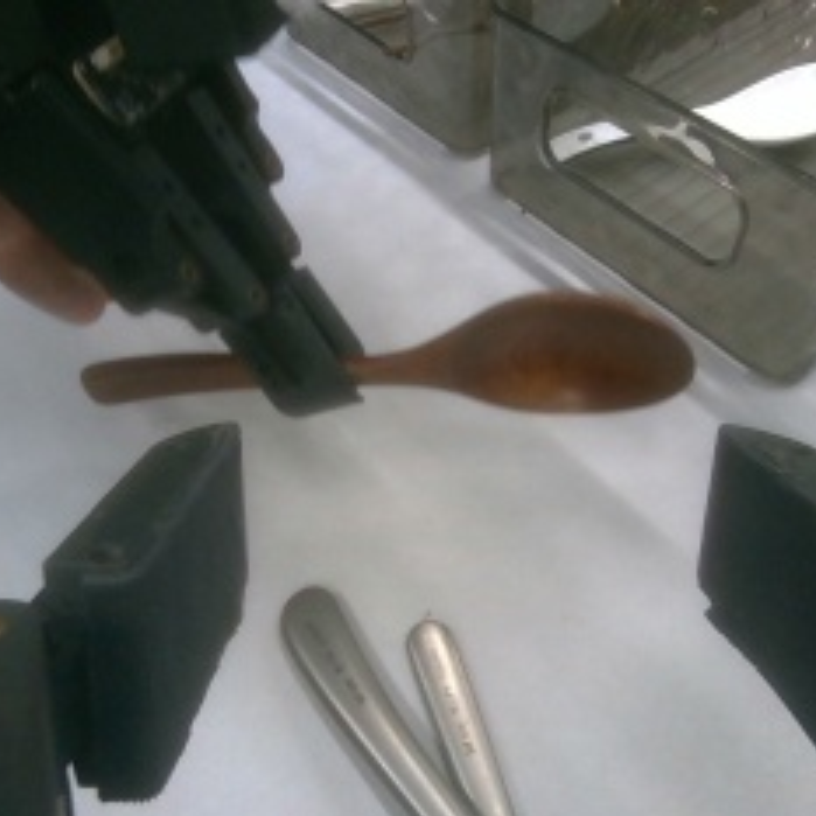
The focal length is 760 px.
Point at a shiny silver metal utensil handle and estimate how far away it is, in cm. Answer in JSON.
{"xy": [320, 639], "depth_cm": 21.2}
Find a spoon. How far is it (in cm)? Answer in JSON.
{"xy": [558, 351], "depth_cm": 20.6}
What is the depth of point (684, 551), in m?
0.225
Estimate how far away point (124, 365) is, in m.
0.239
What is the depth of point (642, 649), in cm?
20.9
